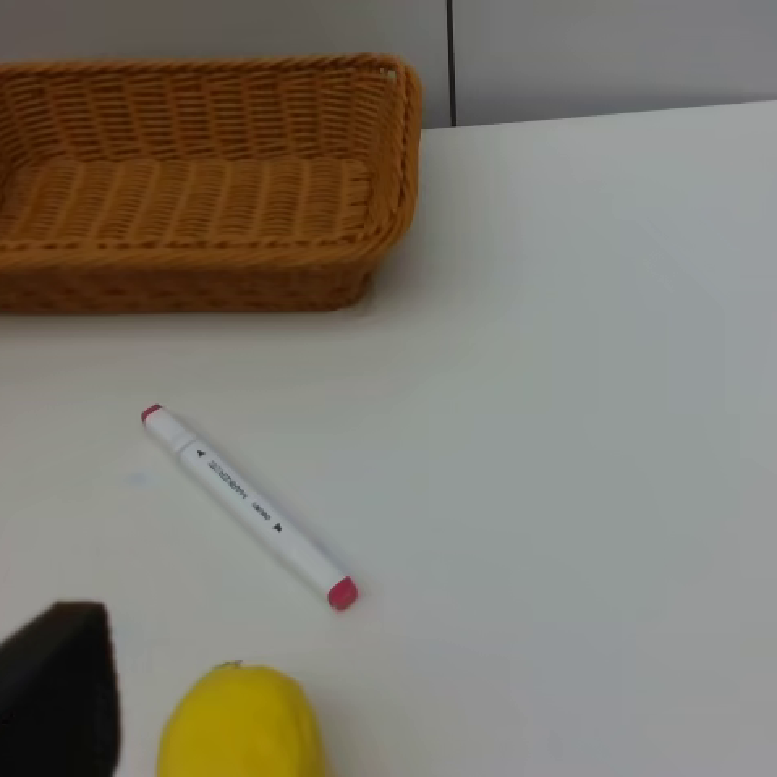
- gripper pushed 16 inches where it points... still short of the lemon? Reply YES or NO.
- NO
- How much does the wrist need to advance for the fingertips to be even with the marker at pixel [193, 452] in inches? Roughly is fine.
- 12 inches
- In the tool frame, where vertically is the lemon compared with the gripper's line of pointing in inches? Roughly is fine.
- down by 6 inches
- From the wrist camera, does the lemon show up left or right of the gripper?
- left
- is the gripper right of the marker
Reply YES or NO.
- YES
